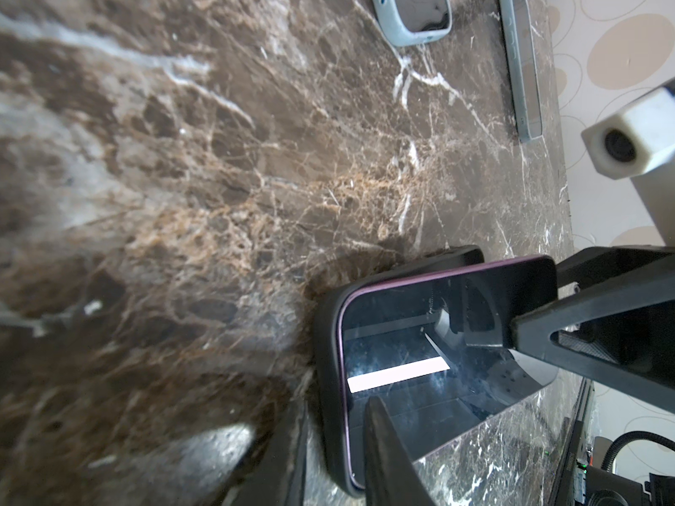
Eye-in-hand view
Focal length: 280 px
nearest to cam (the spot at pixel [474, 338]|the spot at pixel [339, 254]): The spot at pixel [339, 254].
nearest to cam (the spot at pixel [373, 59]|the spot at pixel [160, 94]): The spot at pixel [160, 94].
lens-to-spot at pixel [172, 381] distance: 7.4 centimeters.
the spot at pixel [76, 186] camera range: 6.3 centimeters.
